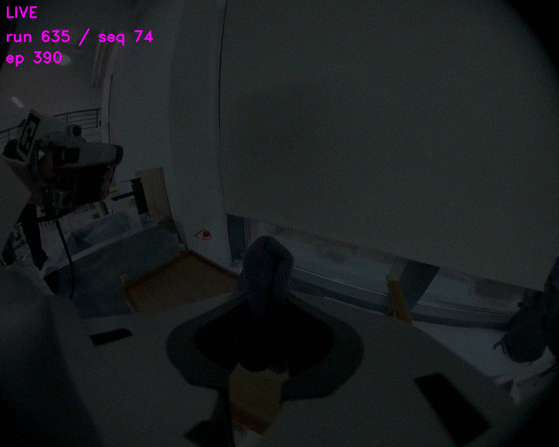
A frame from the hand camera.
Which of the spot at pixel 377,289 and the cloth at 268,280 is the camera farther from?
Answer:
the spot at pixel 377,289
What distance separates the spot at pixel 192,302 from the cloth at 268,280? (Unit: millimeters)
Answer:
372 mm
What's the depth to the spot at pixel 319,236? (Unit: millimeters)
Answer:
492 mm
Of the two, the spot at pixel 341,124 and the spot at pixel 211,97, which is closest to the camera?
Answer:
the spot at pixel 341,124
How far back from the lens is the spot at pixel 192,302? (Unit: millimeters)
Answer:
322 mm
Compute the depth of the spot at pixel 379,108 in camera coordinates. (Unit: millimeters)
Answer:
284 mm
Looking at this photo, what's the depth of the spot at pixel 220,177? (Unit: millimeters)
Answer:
631 mm
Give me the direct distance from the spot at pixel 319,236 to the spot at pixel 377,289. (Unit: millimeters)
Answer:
490 mm
